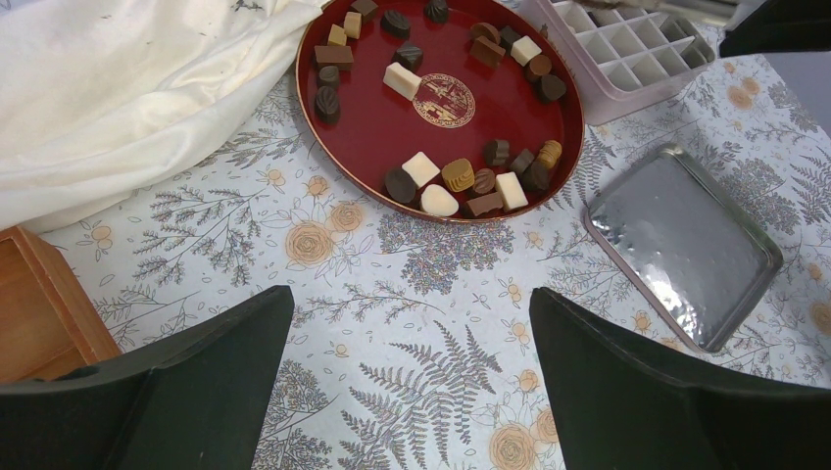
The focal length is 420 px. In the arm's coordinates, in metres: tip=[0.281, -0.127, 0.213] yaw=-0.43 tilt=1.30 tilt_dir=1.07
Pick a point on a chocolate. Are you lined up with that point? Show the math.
Chocolate: at (327, 103)
Where the gripper would land, going straight down: (357, 366)
Error right in the image: about -0.044 m
Error up in the image: about 0.232 m
Image right, in the arm's axes = (cos(yaw), sin(yaw)) = (cos(-0.43), sin(-0.43)) = (0.909, -0.417)
Image up, in the arm's axes = (-sin(yaw), cos(yaw)) = (0.417, 0.909)
Move = error right * image right + error up * image up = -0.044 * (0.909, -0.417) + 0.232 * (0.417, 0.909) = (0.057, 0.229) m
Target = tip + move = (0.281, -0.127) + (0.057, 0.229) = (0.338, 0.102) m
Distance to move = sqrt(0.057^2 + 0.229^2) = 0.236 m
Lined up (within 0.02 m)? 0.236 >= 0.02, so no
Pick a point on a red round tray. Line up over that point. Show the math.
Red round tray: at (382, 132)
Where the gripper would land, going straight down: (357, 366)
Error right in the image: about 0.011 m
Error up in the image: about 0.220 m
Image right, in the arm's axes = (cos(yaw), sin(yaw)) = (cos(-0.43), sin(-0.43)) = (0.909, -0.417)
Image up, in the arm's axes = (-sin(yaw), cos(yaw)) = (0.417, 0.909)
Move = error right * image right + error up * image up = 0.011 * (0.909, -0.417) + 0.220 * (0.417, 0.909) = (0.102, 0.195) m
Target = tip + move = (0.281, -0.127) + (0.102, 0.195) = (0.383, 0.068) m
Distance to move = sqrt(0.102^2 + 0.195^2) = 0.220 m
Lined up already (within 0.02 m)? 0.220 >= 0.02, so no
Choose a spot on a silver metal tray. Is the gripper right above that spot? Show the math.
Silver metal tray: at (697, 255)
Where the gripper would land, going straight down: (357, 366)
Error right in the image: about 0.356 m
Error up in the image: about 0.123 m
Image right, in the arm's axes = (cos(yaw), sin(yaw)) = (cos(-0.43), sin(-0.43)) = (0.909, -0.417)
Image up, in the arm's axes = (-sin(yaw), cos(yaw)) = (0.417, 0.909)
Move = error right * image right + error up * image up = 0.356 * (0.909, -0.417) + 0.123 * (0.417, 0.909) = (0.375, -0.037) m
Target = tip + move = (0.281, -0.127) + (0.375, -0.037) = (0.656, -0.164) m
Distance to move = sqrt(0.375^2 + (-0.037)^2) = 0.377 m
Lined up (within 0.02 m)? 0.377 >= 0.02, so no
